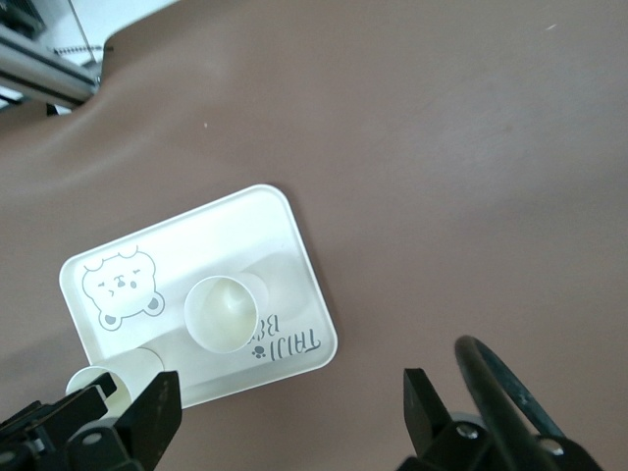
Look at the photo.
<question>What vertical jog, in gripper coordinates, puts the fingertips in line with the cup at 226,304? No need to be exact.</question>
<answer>The gripper's vertical error to the cup at 226,304, expressed in its own frame, is 2 in down.</answer>
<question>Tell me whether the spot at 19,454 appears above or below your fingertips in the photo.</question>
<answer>In the photo, the spot at 19,454 is below the fingertips.</answer>
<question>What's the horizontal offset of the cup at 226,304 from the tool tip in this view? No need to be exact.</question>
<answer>With respect to the gripper tips, the lateral displacement of the cup at 226,304 is 4 in to the left.</answer>
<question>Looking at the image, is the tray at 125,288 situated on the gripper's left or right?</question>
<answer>Relative to the gripper, the tray at 125,288 is on the left.</answer>
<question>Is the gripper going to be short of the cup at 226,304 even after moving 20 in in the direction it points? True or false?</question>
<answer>false</answer>
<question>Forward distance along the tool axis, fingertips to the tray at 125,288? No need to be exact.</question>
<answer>Measured along the approach axis, the fingertips are short of the tray at 125,288 by 12 in.</answer>
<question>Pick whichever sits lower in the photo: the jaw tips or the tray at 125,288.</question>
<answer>In the photo, the jaw tips appear lower than the tray at 125,288.</answer>
